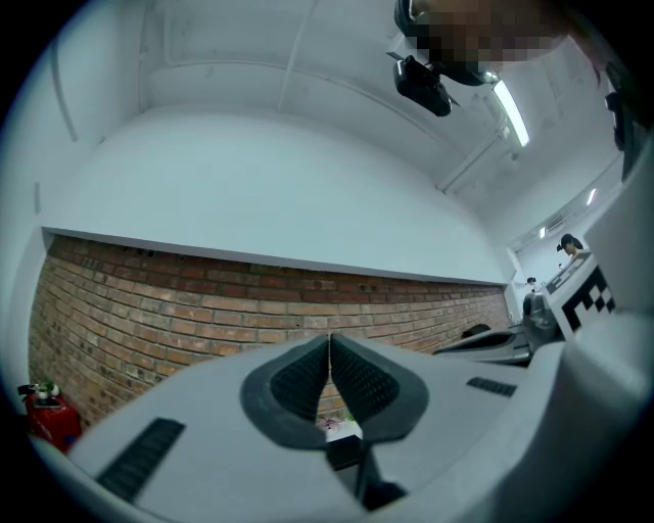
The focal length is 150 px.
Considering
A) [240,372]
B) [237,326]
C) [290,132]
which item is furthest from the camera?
[290,132]

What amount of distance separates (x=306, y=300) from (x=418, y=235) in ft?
2.844

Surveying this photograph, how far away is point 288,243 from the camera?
1.934 feet

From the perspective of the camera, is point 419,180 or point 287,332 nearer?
point 287,332

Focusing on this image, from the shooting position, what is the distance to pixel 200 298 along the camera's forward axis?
1.640 ft

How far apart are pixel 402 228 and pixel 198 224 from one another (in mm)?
1075

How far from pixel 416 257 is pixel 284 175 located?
893mm

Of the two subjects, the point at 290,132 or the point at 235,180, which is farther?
the point at 290,132

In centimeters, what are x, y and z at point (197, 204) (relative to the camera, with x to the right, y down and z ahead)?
(-53.9, -23.2, 50.7)

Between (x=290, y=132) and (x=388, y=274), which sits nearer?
(x=388, y=274)

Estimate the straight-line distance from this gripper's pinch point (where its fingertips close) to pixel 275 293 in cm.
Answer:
56.9

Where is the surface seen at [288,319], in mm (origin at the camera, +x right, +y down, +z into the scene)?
(-160, 241, 599)

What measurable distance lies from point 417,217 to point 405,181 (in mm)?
503

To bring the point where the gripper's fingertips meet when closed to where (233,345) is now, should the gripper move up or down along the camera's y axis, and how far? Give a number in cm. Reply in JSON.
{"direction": "down", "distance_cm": 26.4}

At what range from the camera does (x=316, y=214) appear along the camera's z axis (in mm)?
706

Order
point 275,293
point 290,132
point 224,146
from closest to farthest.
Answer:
point 275,293 → point 224,146 → point 290,132

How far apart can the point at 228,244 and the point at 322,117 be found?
5.403 ft

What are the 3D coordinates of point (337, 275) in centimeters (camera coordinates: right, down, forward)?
(5.0, 7.4, 76.9)

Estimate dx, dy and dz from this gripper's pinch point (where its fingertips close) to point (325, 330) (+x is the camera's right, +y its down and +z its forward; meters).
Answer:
(-0.018, 0.249, 0.521)

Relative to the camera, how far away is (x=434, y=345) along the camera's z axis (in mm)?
797

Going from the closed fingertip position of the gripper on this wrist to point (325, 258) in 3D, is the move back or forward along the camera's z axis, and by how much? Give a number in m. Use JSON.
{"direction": "forward", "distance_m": 0.511}

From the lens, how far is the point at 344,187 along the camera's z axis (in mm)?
884

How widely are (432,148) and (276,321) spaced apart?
8.212 ft

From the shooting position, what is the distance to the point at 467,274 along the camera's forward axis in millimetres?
1089

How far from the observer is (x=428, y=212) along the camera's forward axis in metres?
1.226

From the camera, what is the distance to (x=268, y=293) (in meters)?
0.612

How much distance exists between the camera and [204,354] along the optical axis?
1.386 feet
